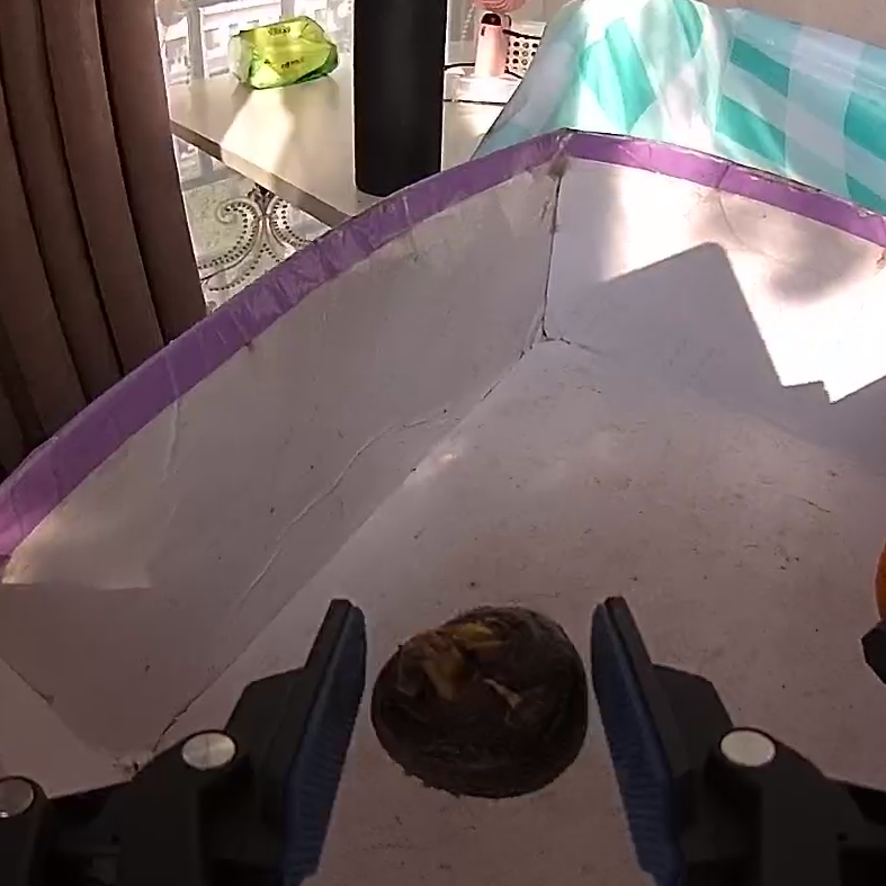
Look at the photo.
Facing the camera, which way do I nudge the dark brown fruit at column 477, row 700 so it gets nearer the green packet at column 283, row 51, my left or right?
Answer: right
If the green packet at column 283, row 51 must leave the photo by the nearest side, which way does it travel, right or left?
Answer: left
